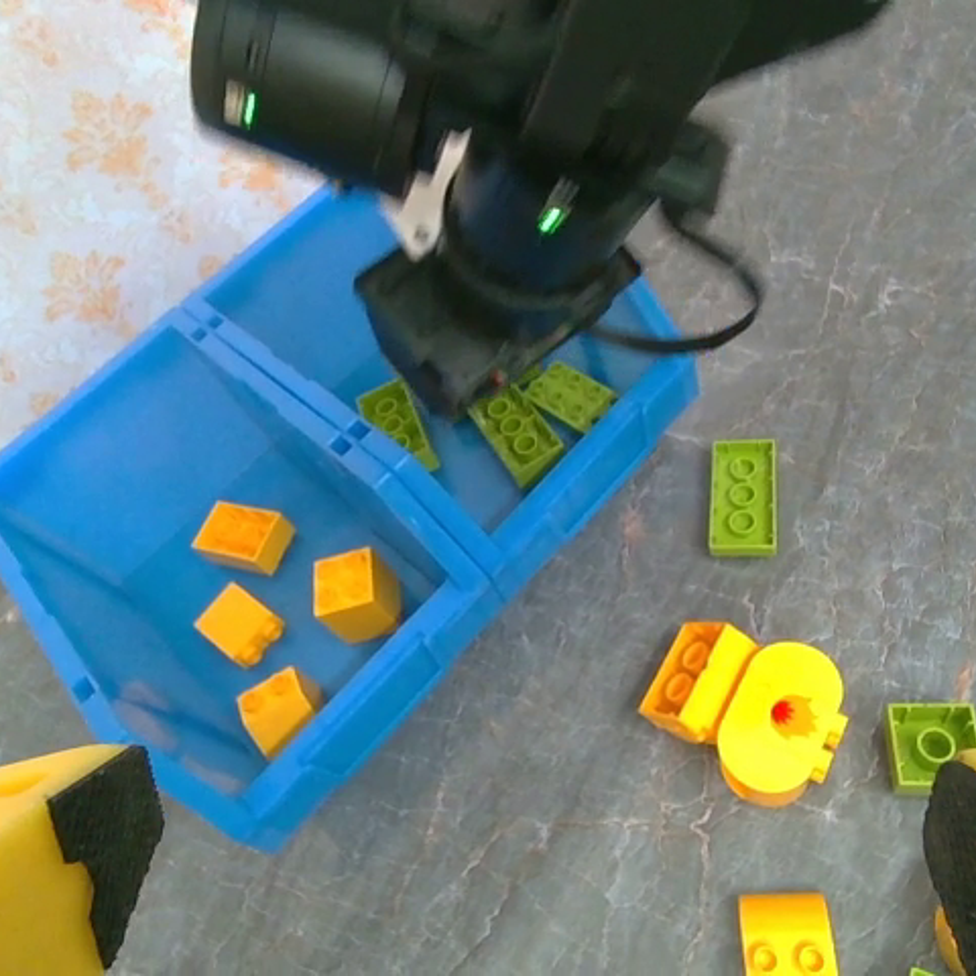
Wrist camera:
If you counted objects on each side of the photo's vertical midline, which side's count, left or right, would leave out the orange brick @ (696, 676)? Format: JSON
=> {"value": "left"}
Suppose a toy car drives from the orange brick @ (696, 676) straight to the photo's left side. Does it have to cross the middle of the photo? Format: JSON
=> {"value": "yes"}
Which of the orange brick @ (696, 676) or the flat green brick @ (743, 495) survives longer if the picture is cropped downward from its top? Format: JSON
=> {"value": "the orange brick"}
